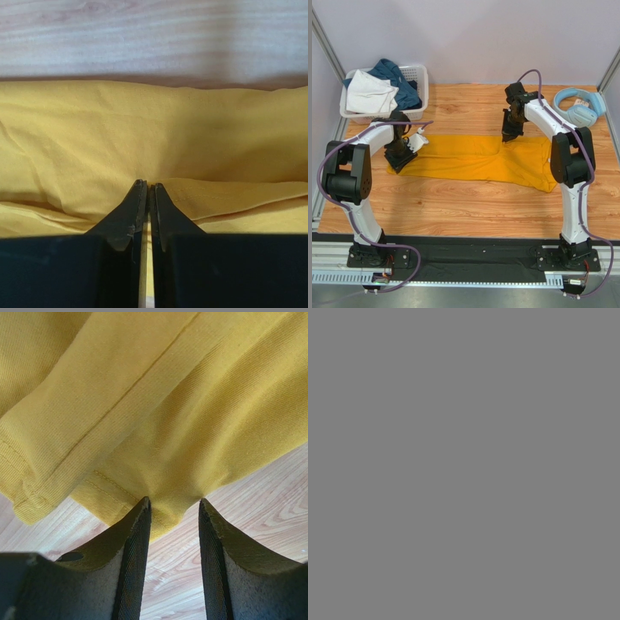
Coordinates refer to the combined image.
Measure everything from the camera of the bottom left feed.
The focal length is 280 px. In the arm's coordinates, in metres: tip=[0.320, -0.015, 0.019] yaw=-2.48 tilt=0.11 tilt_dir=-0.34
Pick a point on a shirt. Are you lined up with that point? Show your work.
Shirt: pixel (187, 395)
Spot straight below the gripper: (174, 501)
Gap right in the image ≈ 0.005 m
Gap up in the image ≈ 0.062 m
Image right, in the arm's axes = (cos(yaw), sin(yaw)) = (cos(-2.48), sin(-2.48)) = (-0.789, -0.614)
Image up, in the arm's axes = (-sin(yaw), cos(yaw)) = (0.614, -0.789)
Move = gap right · image right + gap up · image up = 0.005 · (-0.789, -0.614) + 0.062 · (0.614, -0.789) = (0.034, -0.052) m
Target = tip + move = (0.320, -0.015) + (0.034, -0.052) = (0.354, -0.067) m
Distance to move = √(0.034² + (-0.052)²) = 0.062 m
Lined up (within 0.02 m)? 0.062 ≥ 0.02, so no
